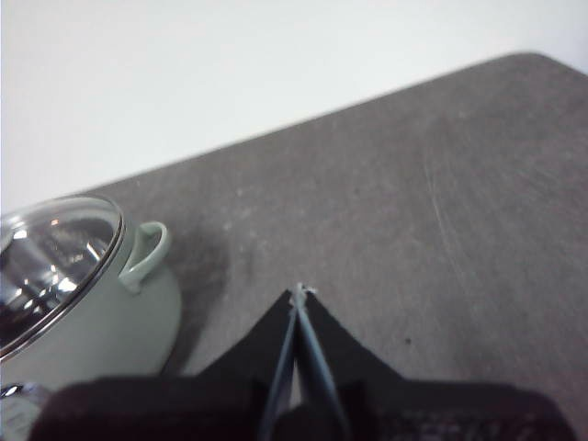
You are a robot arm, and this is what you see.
If we only count the gripper's forward direction, how far is the lid at column 58, row 243 from the fingertips? Use mm.
288
Which way should the end effector shift to line up with the lid at column 58, row 243, left or right?
left
